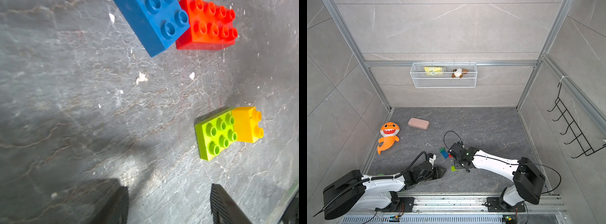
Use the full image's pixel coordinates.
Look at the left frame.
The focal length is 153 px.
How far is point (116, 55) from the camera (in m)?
0.10
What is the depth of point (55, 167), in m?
0.08
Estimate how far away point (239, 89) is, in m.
0.19
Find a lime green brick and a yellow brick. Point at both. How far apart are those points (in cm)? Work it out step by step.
Lime green brick: pixel (212, 136), depth ≈ 13.3 cm
Yellow brick: pixel (245, 125), depth ≈ 15.1 cm
Difference in the image plane ≈ 3.8 cm
Depth difference = 15.1 - 13.3 = 1.8 cm
Straight-line distance = sqrt(difference in the image plane^2 + depth difference^2) = sqrt(3.8^2 + 1.8^2) = 4.2 cm
